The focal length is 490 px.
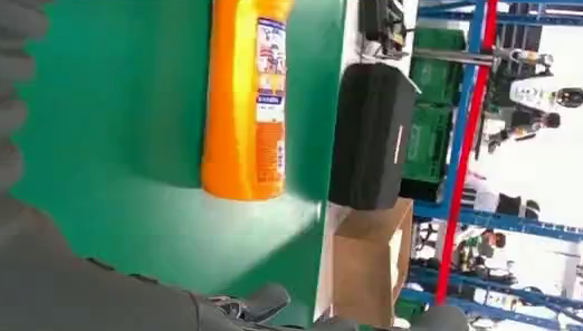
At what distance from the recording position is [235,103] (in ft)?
1.504

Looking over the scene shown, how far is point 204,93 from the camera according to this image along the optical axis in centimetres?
47.8

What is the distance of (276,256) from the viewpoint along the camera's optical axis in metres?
0.688

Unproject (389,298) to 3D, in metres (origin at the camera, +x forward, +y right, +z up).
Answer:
(0.876, 0.183, -0.248)

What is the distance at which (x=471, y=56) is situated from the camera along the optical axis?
78.63 inches

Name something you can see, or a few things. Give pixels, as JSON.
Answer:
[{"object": "black case", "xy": [372, 136]}]

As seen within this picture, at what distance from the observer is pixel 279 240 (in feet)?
2.265

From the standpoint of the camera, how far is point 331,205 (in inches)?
34.38

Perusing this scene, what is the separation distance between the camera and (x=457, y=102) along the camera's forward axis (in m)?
2.214

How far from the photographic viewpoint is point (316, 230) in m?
0.820
